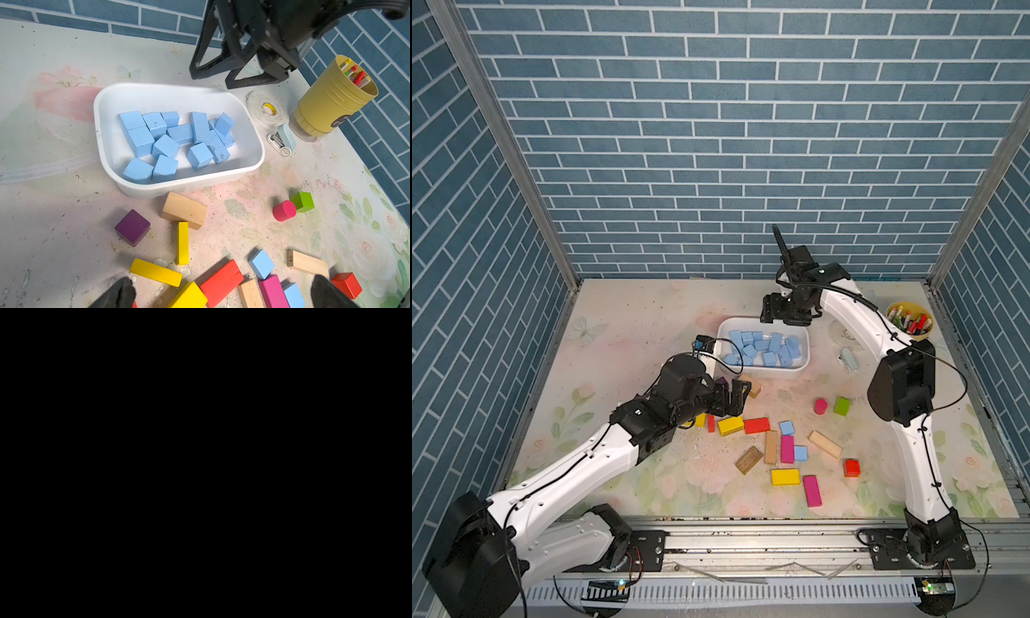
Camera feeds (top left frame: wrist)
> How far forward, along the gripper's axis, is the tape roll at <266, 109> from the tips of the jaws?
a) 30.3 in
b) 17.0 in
b) 17.0 in
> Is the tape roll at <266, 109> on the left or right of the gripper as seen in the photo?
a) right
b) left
a) right
